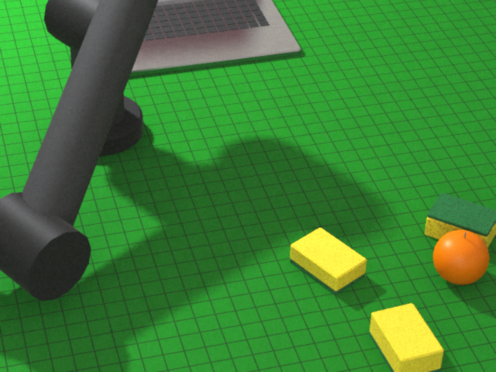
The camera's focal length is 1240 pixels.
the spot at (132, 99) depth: 203 cm
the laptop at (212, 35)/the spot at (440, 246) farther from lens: The laptop at (212, 35)
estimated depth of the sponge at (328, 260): 168 cm
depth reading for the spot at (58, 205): 160 cm
